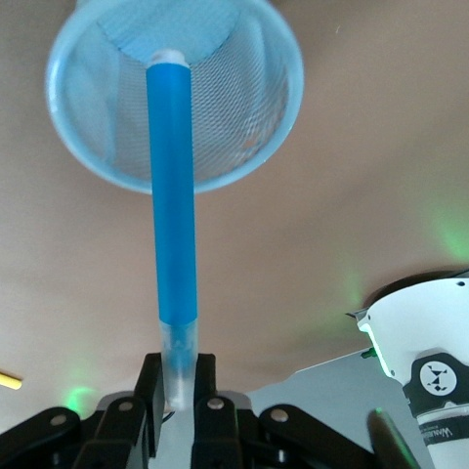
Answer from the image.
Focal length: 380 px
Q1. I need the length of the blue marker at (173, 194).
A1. At its longest, the blue marker at (173, 194) measures roughly 13.3 cm.

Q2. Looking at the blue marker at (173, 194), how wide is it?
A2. The breadth of the blue marker at (173, 194) is about 1.4 cm.

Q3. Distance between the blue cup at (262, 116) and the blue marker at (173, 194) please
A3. distance from the blue cup at (262, 116) to the blue marker at (173, 194) is roughly 6.0 cm

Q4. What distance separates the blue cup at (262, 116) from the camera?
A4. The scene depth at the blue cup at (262, 116) is 16.1 cm.

